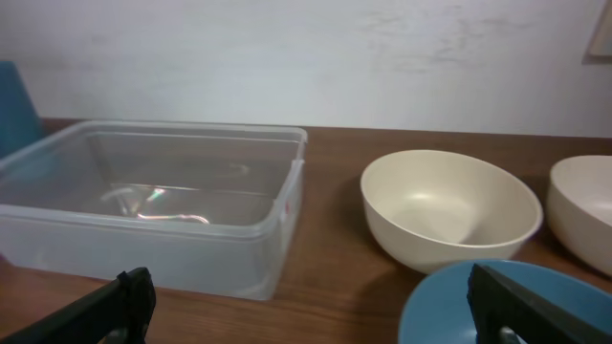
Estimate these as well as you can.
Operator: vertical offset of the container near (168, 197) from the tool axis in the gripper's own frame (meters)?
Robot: In the gripper frame, the vertical correction needed to align with the container near (168, 197) is 0.144 m down.
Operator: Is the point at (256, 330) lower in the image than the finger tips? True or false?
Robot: True.
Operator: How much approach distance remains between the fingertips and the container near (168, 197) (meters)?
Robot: In the gripper's forward direction, the gap from the tips to the container near (168, 197) measures 0.308 m.
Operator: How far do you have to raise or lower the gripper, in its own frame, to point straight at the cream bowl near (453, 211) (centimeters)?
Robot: The up/down move of the end effector in its own frame that lines it up with the cream bowl near (453, 211) is 13.3 cm down.
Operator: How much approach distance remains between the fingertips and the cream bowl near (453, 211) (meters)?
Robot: In the gripper's forward direction, the gap from the tips to the cream bowl near (453, 211) measures 0.256 m.
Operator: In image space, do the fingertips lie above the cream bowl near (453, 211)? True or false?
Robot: False.
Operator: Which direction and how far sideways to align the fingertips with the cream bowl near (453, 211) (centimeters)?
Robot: The side-to-side move that centers the gripper on the cream bowl near (453, 211) is 18.4 cm right.
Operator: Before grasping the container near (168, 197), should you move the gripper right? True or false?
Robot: false
